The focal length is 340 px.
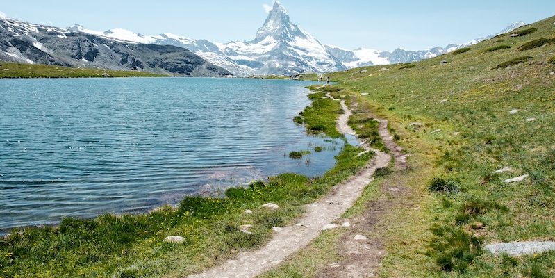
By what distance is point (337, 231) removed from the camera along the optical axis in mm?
18294

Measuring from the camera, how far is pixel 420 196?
22272 millimetres

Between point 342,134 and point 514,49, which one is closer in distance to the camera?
point 342,134

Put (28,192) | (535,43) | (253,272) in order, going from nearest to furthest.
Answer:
1. (253,272)
2. (28,192)
3. (535,43)

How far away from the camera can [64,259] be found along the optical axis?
1521 cm

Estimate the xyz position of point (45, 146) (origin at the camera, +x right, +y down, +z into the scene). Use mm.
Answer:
(-26375, 907, 39090)

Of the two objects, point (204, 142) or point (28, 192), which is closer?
point (28, 192)

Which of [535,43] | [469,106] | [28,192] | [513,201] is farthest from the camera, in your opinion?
[535,43]

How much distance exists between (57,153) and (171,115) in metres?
33.6

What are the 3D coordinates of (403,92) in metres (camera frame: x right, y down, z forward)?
(26.94, -10.05, 73.60)

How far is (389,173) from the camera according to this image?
28.4 m

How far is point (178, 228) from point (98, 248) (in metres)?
3.98

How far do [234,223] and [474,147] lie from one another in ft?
71.0

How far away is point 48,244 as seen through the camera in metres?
16.3

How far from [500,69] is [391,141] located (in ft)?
104

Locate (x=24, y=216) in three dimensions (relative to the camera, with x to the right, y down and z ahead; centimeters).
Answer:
(-1553, 476, 2113)

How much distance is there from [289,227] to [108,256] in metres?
9.06

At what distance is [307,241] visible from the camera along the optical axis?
17.3 m

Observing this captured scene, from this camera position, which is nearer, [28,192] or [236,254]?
[236,254]

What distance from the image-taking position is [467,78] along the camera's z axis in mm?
63838

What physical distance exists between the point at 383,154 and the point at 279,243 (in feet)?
72.7

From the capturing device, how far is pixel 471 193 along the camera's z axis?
2030 cm

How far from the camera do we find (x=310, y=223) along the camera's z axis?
19.8 meters
